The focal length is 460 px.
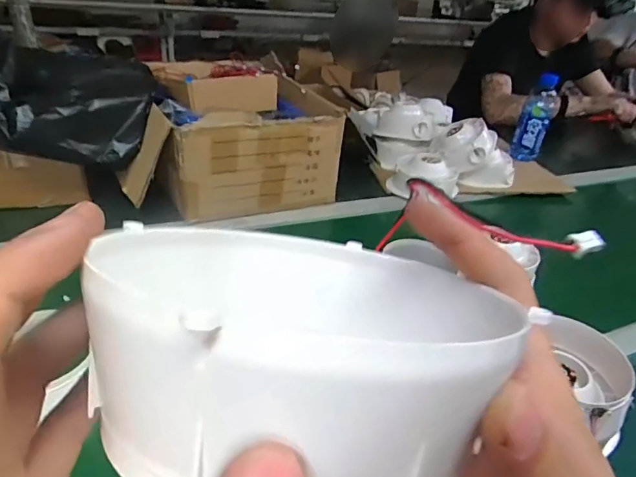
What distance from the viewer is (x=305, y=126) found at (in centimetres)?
77.0

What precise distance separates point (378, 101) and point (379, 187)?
187.9cm

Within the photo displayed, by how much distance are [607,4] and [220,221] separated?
1259 mm

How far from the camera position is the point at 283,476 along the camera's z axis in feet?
0.281

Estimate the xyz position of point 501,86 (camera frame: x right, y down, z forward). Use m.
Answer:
(0.543, -0.449, 1.369)

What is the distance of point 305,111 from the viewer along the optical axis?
3.100ft

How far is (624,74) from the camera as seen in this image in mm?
1899

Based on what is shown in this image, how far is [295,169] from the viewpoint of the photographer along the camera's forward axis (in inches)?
31.69

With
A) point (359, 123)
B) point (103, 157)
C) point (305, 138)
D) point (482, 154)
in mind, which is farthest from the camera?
point (359, 123)

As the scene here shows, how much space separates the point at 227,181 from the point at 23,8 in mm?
1779

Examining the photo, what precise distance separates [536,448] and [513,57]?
1.641 m

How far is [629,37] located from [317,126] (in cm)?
165.3

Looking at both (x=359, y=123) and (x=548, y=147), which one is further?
(x=548, y=147)

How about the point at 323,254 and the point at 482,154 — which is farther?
the point at 482,154

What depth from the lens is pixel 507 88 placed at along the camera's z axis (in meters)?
1.349

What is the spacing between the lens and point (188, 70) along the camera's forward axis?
0.982 m

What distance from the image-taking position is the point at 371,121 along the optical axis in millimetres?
1068

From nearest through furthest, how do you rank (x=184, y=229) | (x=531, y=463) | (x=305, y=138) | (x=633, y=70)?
(x=531, y=463)
(x=184, y=229)
(x=305, y=138)
(x=633, y=70)

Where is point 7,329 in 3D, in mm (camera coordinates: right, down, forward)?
(-65, 19, 97)

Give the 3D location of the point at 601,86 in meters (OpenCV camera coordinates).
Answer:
(0.953, -0.510, 1.552)

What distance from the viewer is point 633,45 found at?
1786mm

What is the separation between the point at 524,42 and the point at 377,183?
0.874 metres
